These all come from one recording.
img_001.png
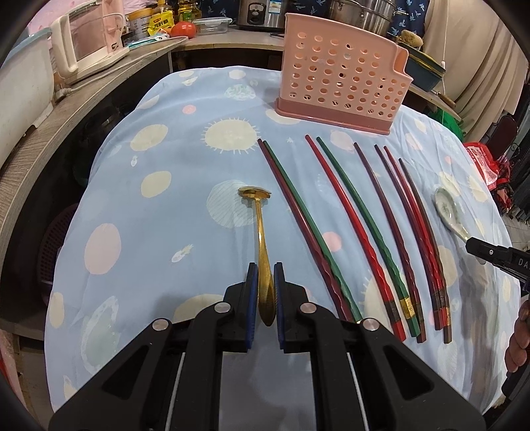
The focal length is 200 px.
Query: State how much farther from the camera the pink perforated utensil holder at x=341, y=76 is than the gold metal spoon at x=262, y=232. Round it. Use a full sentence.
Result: The depth gap between the gold metal spoon at x=262, y=232 and the farther pink perforated utensil holder at x=341, y=76 is 5 cm.
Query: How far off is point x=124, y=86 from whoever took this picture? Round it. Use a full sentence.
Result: The depth at point x=124, y=86 is 33 cm.
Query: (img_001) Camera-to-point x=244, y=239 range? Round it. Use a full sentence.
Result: From the lens, point x=244, y=239 is about 16 cm away.
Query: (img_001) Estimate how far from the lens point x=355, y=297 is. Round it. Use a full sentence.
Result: The photo places point x=355, y=297 at a depth of 14 cm.
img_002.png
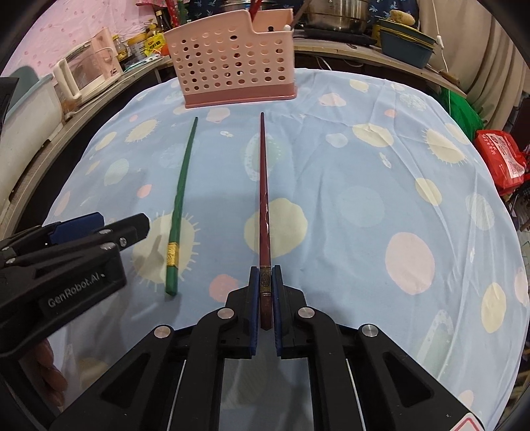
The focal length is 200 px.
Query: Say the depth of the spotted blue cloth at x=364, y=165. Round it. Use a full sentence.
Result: The spotted blue cloth at x=364, y=165 is at a depth of 17 cm.
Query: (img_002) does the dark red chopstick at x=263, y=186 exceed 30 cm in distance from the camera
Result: no
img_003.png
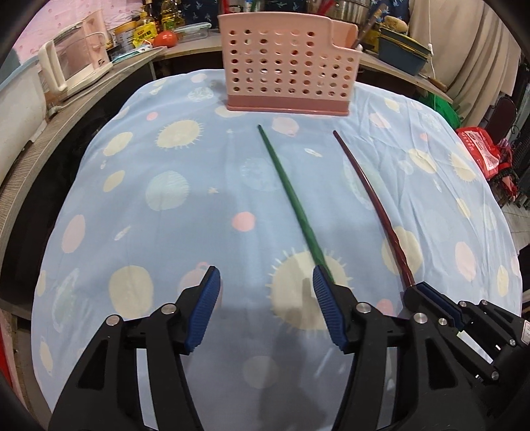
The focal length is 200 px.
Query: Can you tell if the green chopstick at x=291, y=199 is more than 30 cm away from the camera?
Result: no
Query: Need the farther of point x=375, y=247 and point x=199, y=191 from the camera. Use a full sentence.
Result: For point x=375, y=247 versus point x=199, y=191, the deeper object is point x=199, y=191.
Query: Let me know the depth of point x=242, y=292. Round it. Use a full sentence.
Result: The depth at point x=242, y=292 is 14 cm.
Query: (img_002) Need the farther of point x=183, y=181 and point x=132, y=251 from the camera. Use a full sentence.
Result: Comparing point x=132, y=251 and point x=183, y=181, the more distant object is point x=183, y=181.
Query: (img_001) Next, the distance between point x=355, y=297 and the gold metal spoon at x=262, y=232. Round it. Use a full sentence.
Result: A straight line from point x=355, y=297 to the gold metal spoon at x=262, y=232 would be 9 cm long.
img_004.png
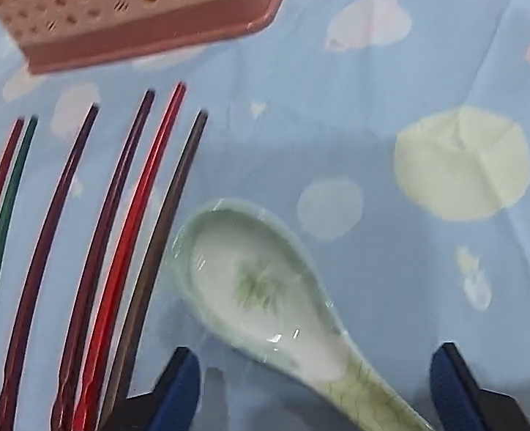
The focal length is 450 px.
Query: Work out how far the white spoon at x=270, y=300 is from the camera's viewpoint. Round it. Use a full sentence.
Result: Relative to the camera, the white spoon at x=270, y=300 sits at a depth of 14 cm.
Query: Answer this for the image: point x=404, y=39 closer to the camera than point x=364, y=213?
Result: no
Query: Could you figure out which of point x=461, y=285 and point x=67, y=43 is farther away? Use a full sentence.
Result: Of point x=461, y=285 and point x=67, y=43, the more distant from the viewpoint is point x=67, y=43.
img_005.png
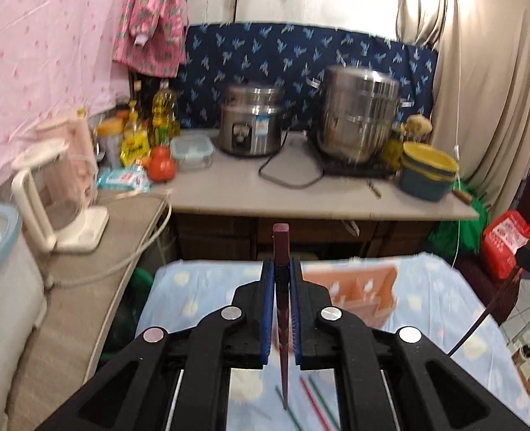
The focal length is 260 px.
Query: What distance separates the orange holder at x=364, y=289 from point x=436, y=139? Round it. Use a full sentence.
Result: The direct distance between the orange holder at x=364, y=289 and point x=436, y=139 works out to 98 cm.
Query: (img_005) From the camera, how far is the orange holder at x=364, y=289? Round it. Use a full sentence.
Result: The distance between the camera and the orange holder at x=364, y=289 comes out to 39 cm.
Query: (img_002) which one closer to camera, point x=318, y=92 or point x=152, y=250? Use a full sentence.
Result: In the comparison between point x=318, y=92 and point x=152, y=250, the closer to the camera is point x=152, y=250.
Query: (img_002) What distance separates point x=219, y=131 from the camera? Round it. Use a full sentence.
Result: The camera sees point x=219, y=131 at a depth of 23 cm.
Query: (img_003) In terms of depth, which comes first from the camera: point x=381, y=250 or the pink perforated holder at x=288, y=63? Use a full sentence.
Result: Looking at point x=381, y=250 and the pink perforated holder at x=288, y=63, the camera sits closer to point x=381, y=250.
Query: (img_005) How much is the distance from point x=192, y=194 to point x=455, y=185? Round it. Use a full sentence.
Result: Point x=192, y=194 and point x=455, y=185 are 100 cm apart.
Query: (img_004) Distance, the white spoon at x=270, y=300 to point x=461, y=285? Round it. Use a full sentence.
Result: The segment joining the white spoon at x=270, y=300 and point x=461, y=285 has a length of 6 cm.
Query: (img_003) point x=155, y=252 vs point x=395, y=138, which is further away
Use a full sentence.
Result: Of point x=155, y=252 and point x=395, y=138, the camera is farther from point x=395, y=138.
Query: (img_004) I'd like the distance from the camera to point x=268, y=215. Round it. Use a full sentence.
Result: The z-distance from the camera to point x=268, y=215 is 16 cm.
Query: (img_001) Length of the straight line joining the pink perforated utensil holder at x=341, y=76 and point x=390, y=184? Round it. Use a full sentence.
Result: Measured in 3D, the distance from the pink perforated utensil holder at x=341, y=76 to point x=390, y=184 is 15 cm.
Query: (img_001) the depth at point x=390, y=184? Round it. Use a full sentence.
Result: The range from the camera to point x=390, y=184 is 20 cm.
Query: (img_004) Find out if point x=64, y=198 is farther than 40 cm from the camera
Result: no
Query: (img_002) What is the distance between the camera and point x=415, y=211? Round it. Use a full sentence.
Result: The depth at point x=415, y=211 is 14 cm.
